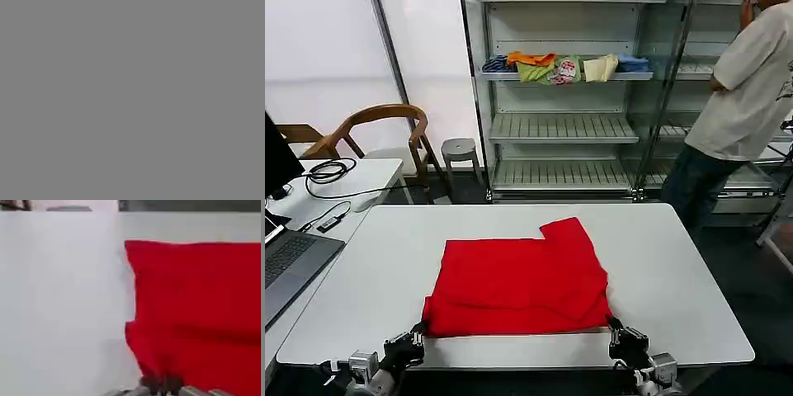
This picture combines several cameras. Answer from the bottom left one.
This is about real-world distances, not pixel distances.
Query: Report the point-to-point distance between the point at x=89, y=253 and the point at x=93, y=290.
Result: 109 millimetres
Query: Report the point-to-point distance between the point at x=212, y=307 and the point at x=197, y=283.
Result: 54 millimetres
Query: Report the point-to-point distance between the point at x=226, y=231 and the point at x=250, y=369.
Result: 364 millimetres
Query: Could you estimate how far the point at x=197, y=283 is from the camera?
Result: 371 millimetres
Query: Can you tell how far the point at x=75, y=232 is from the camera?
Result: 540 millimetres
